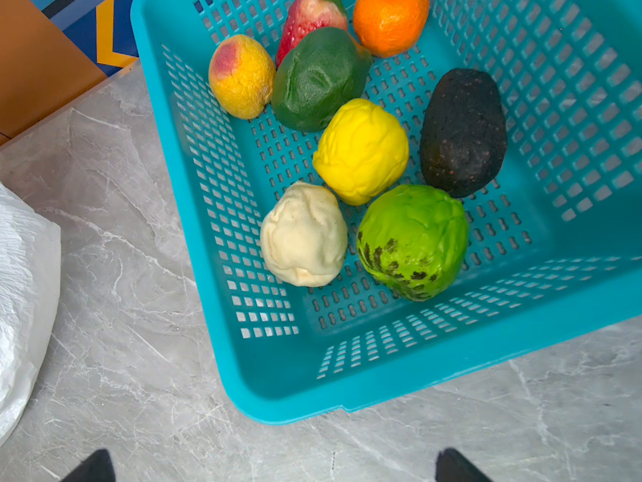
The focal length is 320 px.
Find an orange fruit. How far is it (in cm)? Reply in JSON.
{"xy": [389, 22], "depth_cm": 26.9}
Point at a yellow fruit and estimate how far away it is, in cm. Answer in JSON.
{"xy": [363, 153], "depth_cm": 22.7}
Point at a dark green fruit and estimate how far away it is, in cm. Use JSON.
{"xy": [463, 139], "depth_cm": 21.5}
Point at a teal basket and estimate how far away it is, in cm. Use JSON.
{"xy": [608, 220], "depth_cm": 19.1}
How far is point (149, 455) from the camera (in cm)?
31.9
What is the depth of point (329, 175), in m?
0.245
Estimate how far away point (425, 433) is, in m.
0.242
